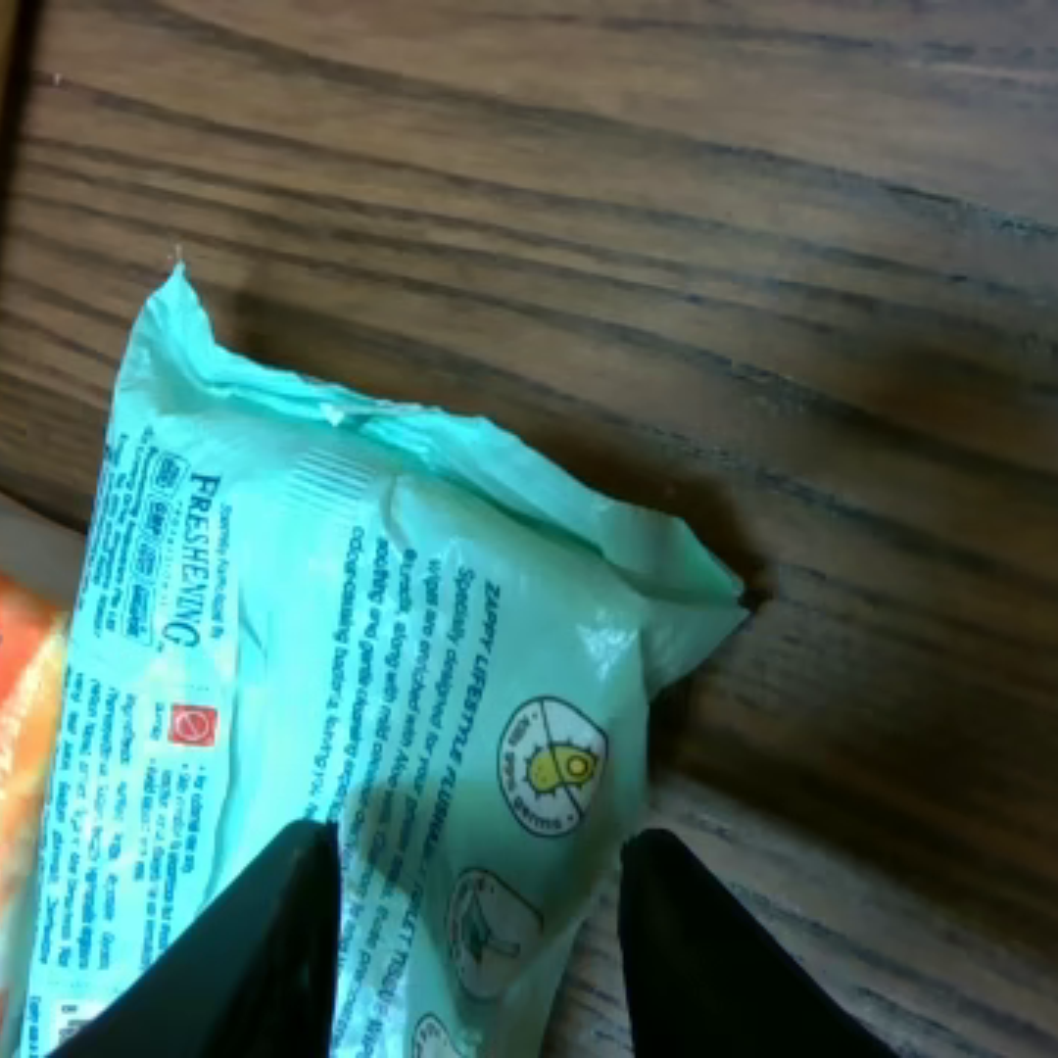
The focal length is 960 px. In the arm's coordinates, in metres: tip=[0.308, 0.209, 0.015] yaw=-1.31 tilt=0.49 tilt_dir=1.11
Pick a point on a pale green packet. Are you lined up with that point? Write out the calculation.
Pale green packet: pixel (389, 627)
Going straight down, the gripper lands at: (486, 874)
Gap right in the picture ≈ -0.008 m
Gap up in the picture ≈ 0.025 m
Picture right, in the arm's axes = (cos(yaw), sin(yaw)) = (cos(-1.31), sin(-1.31)) = (0.258, -0.966)
Picture up, in the arm's axes = (-sin(yaw), cos(yaw)) = (0.966, 0.258)
Move = gap right · picture right + gap up · picture up = -0.008 · (0.258, -0.966) + 0.025 · (0.966, 0.258) = (0.022, 0.014) m
Target = tip + move = (0.308, 0.209) + (0.022, 0.014) = (0.330, 0.223) m
Distance to move = √(0.022² + 0.014²) = 0.026 m
Lined up (within 0.02 m)? 0.026 ≥ 0.02, so no
